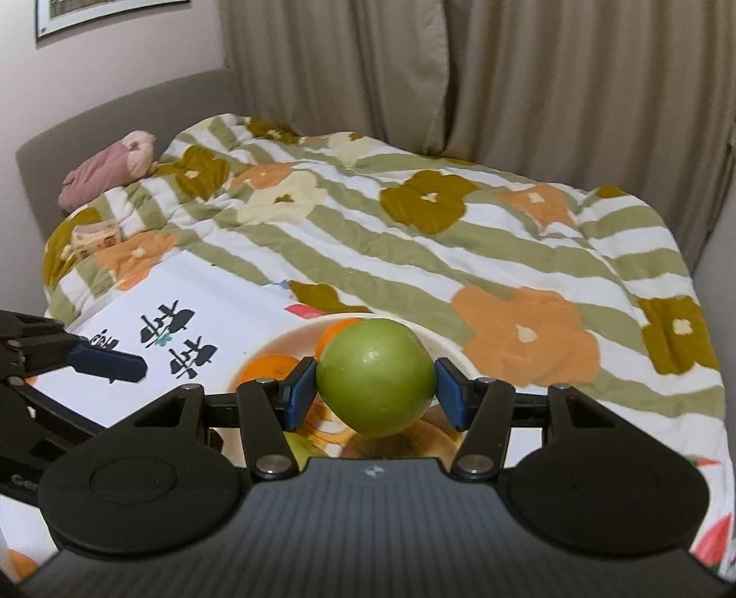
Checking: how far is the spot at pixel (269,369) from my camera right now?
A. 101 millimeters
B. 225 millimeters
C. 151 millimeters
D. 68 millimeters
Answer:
B
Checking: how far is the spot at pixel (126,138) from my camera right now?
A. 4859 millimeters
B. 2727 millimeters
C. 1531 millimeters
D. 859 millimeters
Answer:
D
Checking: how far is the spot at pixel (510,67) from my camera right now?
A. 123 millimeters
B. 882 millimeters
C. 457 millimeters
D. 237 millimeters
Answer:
B
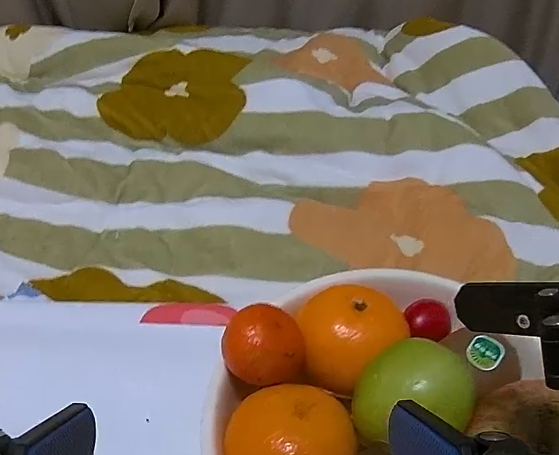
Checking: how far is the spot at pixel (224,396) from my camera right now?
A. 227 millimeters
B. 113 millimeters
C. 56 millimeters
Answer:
A
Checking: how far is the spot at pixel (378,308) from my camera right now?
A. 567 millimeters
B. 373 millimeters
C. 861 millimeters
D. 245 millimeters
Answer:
D
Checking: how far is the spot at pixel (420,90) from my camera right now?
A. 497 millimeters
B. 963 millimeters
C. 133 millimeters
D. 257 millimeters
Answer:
B
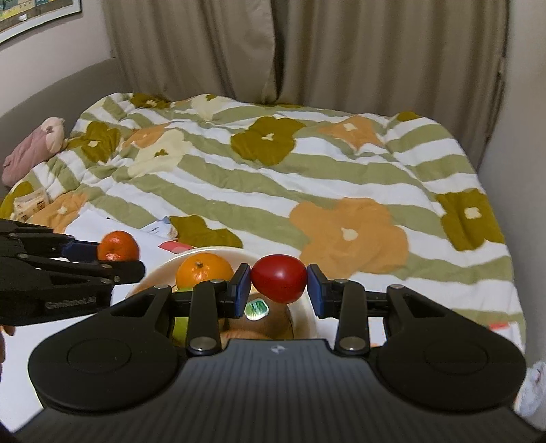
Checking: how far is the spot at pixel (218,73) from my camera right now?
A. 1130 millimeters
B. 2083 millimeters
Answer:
A
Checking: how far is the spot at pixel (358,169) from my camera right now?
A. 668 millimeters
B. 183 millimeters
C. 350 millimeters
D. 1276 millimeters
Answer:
A
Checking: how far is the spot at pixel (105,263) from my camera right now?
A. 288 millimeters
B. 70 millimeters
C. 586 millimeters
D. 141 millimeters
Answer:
D
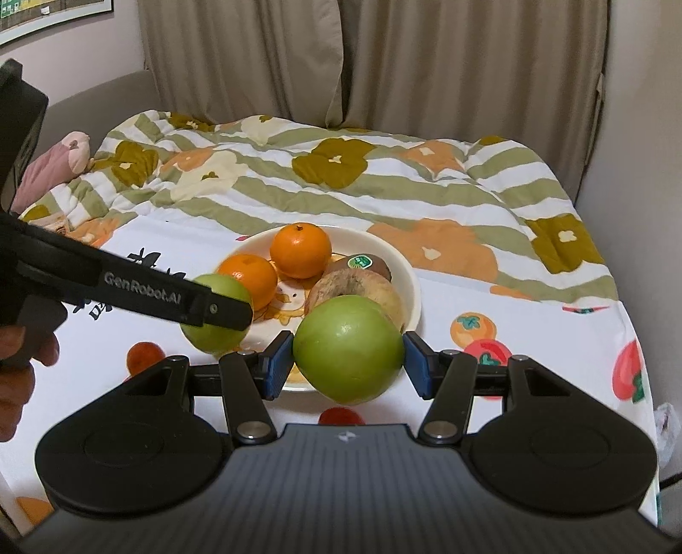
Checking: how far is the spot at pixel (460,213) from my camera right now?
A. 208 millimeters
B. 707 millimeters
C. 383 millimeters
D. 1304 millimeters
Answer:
B
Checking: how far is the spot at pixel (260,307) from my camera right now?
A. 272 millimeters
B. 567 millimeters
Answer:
A
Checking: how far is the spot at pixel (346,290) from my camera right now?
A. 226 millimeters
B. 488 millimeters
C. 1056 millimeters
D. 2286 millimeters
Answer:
A
